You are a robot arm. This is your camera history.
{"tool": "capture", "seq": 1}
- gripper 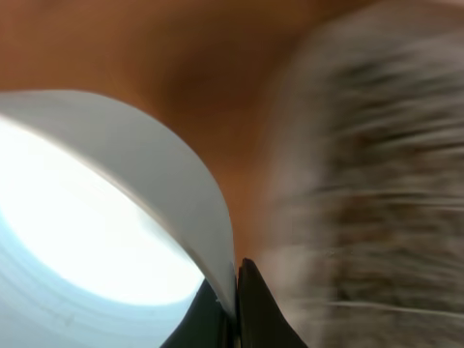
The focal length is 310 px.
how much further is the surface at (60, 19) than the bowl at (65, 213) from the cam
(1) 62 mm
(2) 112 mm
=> (2) 112 mm
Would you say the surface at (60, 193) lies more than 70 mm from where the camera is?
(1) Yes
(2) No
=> (1) Yes
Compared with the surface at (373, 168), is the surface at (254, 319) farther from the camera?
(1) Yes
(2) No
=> (2) No
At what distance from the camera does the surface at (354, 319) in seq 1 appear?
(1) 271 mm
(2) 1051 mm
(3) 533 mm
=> (1) 271 mm
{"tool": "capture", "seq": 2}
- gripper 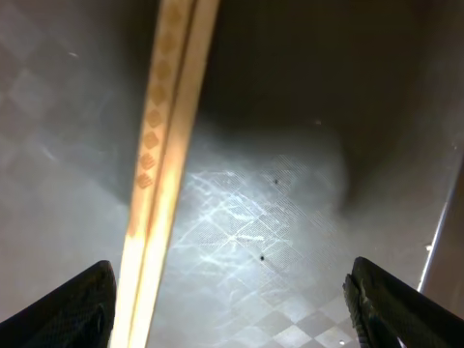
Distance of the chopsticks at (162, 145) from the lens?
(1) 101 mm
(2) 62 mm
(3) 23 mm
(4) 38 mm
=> (1) 101 mm
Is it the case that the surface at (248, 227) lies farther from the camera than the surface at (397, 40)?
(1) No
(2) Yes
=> (2) Yes
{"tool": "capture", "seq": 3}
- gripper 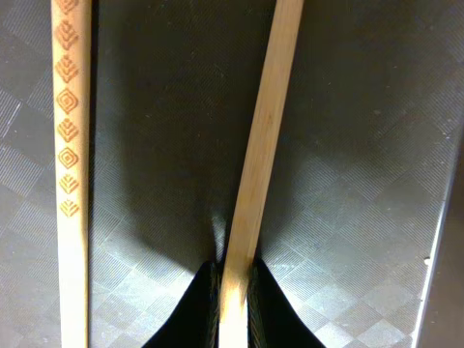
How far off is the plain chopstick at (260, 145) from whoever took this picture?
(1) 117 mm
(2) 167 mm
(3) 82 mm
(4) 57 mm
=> (3) 82 mm
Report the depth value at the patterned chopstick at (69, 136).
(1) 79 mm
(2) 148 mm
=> (1) 79 mm
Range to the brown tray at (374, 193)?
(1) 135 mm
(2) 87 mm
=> (2) 87 mm
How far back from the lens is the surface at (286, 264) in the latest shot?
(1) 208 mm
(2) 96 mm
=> (2) 96 mm
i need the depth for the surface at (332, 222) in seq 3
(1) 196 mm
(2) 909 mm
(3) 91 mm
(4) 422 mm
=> (3) 91 mm
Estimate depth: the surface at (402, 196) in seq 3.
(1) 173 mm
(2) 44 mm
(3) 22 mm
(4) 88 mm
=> (4) 88 mm
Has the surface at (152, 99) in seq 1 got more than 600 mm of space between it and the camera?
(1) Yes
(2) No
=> (2) No
